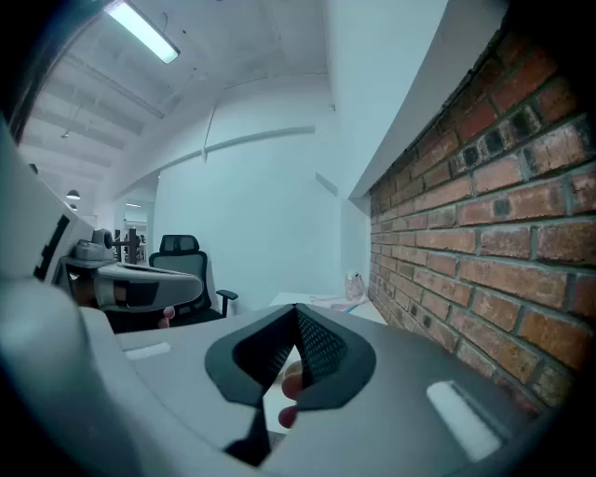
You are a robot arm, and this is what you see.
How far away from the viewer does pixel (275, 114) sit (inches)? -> Maybe 43.7 inches.
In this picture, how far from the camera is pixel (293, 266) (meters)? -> I'd say 1.099 meters.
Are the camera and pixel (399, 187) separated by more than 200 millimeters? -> yes
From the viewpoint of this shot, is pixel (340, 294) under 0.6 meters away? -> no
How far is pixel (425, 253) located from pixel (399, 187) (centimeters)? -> That's roughly 29.3 centimeters.
